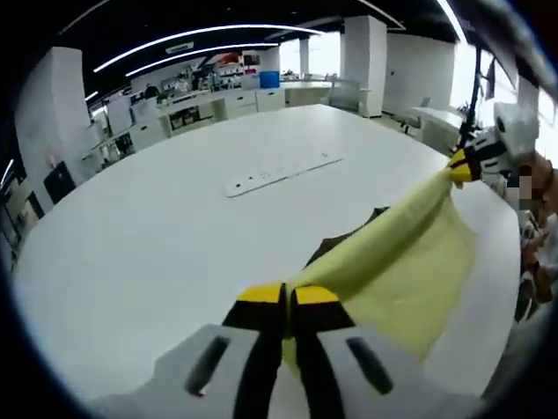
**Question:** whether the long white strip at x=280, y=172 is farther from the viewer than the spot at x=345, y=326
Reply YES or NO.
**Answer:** YES

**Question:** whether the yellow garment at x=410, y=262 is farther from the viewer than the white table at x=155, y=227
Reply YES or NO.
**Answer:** NO

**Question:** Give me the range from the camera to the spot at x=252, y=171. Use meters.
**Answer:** Roughly 0.417m.

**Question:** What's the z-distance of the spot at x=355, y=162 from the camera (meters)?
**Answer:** Roughly 0.429m.

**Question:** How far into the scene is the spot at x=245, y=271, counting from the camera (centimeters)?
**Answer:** Depth: 22.9cm.

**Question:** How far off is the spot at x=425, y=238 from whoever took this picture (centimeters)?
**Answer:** 18.3cm, roughly.

